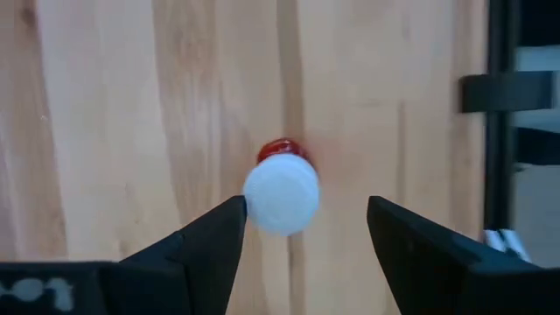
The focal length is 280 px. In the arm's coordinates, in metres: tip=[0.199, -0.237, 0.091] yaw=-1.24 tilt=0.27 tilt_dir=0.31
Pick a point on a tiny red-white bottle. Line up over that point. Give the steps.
Tiny red-white bottle: at (282, 189)
Spot straight below the gripper: (308, 210)
Gap right in the picture: about -0.011 m
Gap up in the picture: about 0.008 m
Picture right, in the arm's axes = (cos(yaw), sin(yaw)) = (cos(-1.24), sin(-1.24)) = (0.325, -0.946)
Picture up, in the arm's axes = (-sin(yaw), cos(yaw)) = (0.946, 0.325)
Move = gap right * picture right + gap up * picture up = -0.011 * (0.325, -0.946) + 0.008 * (0.946, 0.325) = (0.004, 0.013) m
New position = tip + move = (0.199, -0.237) + (0.004, 0.013) = (0.203, -0.224) m
Distance to move = sqrt(0.004^2 + 0.013^2) = 0.014 m
Lined up already (within 0.02 m)? 0.014 < 0.02, so yes
